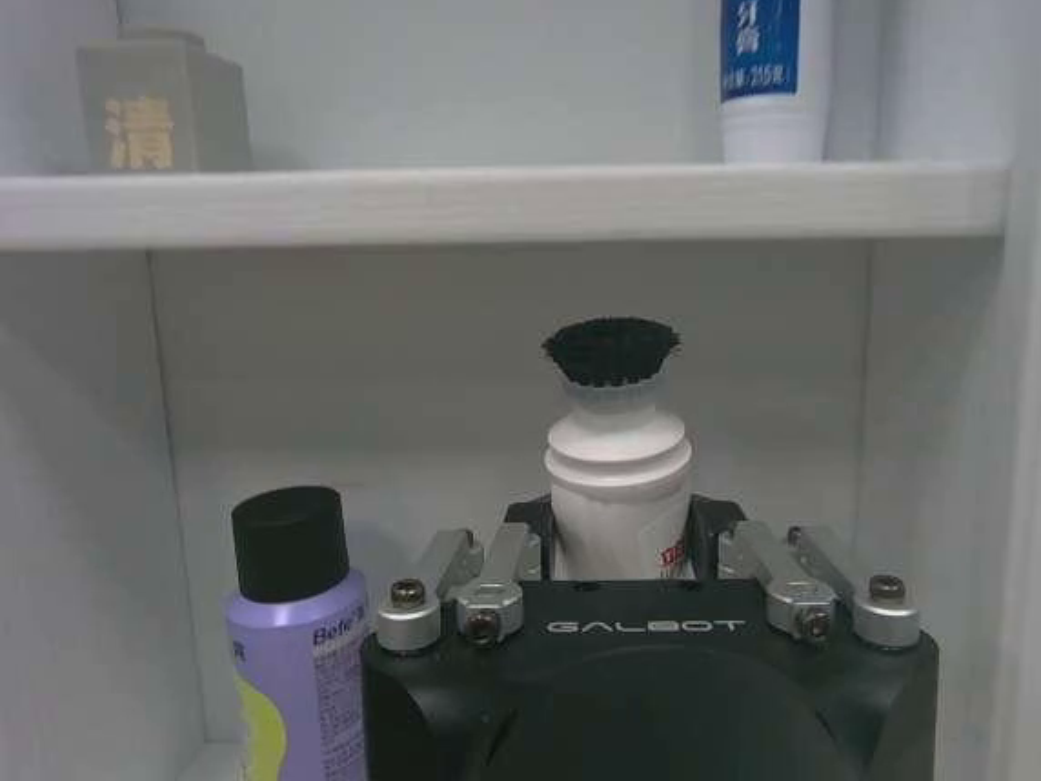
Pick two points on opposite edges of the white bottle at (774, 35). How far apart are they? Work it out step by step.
Real span: about 3.2 cm
Opposite edges: (721, 35), (830, 35)
Span in pixels = 830 - 721 = 109 px
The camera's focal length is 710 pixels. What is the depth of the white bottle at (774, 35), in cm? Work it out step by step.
Distance from the camera = focal length * real span / span in pixels = 710 * 3.2 / 109 = 20.8 cm
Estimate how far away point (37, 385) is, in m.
0.203
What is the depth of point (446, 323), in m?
0.259
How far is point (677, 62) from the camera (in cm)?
22.6
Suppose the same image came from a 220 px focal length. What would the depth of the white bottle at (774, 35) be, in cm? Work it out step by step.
Distance from the camera = focal length * real span / span in pixels = 220 * 3.2 / 109 = 6.5 cm
